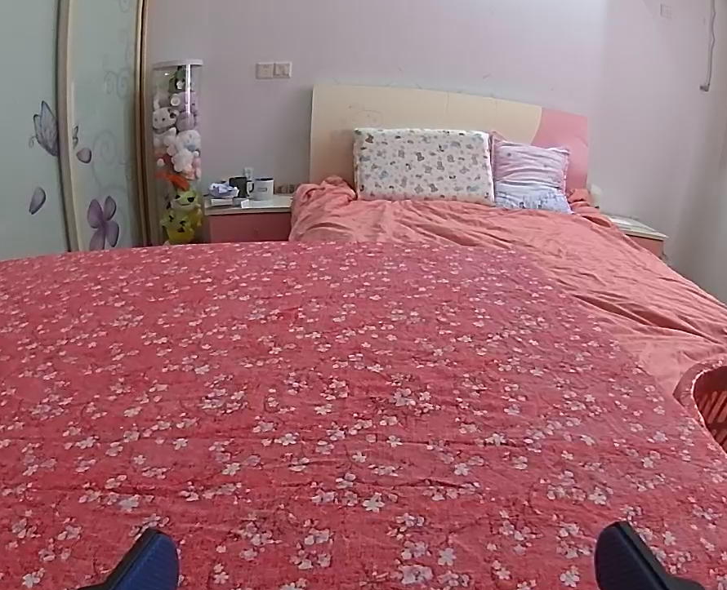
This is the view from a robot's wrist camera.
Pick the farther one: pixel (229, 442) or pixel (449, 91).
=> Pixel (449, 91).
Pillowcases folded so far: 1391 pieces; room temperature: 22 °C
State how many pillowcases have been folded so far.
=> 1391 pieces
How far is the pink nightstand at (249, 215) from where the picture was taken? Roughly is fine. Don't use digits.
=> Two hundred twenty-four centimetres.
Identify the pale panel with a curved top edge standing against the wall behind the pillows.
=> It is the headboard of the bed.
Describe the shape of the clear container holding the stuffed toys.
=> A tall cylinder
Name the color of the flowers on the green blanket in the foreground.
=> The blanket is red, with whitish flowers.
